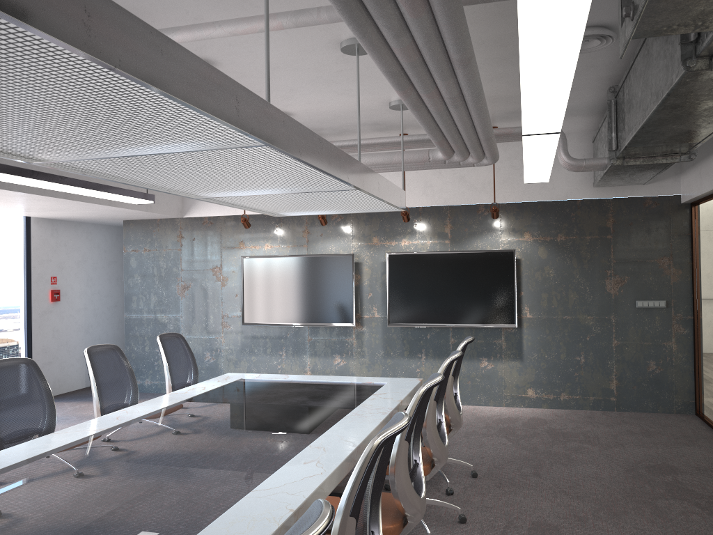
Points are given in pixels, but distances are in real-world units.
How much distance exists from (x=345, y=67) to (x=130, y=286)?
5.61 metres

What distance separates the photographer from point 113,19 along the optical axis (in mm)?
1780

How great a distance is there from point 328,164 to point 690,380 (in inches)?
221

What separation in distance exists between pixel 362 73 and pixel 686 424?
16.6 ft

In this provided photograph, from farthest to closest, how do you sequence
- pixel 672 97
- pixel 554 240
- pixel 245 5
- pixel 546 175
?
pixel 554 240, pixel 546 175, pixel 245 5, pixel 672 97

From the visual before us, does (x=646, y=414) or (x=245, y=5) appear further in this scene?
(x=646, y=414)

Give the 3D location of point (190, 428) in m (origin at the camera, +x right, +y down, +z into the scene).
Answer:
(-1.03, 1.00, 3.84)

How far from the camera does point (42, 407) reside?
4144 millimetres

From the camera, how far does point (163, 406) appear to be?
14.7ft

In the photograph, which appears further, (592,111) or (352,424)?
(592,111)

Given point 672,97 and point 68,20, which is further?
point 672,97

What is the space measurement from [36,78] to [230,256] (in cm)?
682

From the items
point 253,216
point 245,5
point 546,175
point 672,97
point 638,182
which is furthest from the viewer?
point 253,216

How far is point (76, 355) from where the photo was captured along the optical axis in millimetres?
9376

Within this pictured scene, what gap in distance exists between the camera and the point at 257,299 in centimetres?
844

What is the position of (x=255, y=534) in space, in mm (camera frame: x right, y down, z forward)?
(-366, 966, 2234)

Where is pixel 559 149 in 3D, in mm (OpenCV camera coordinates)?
(2071, -1204, 6302)

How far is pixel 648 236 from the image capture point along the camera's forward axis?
725 cm

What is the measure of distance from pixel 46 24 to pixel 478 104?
10.0ft

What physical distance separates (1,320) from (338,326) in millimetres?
4423

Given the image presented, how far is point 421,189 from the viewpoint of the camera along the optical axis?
7.97 meters

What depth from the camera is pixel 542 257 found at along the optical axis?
7564 mm

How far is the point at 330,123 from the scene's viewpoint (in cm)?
682
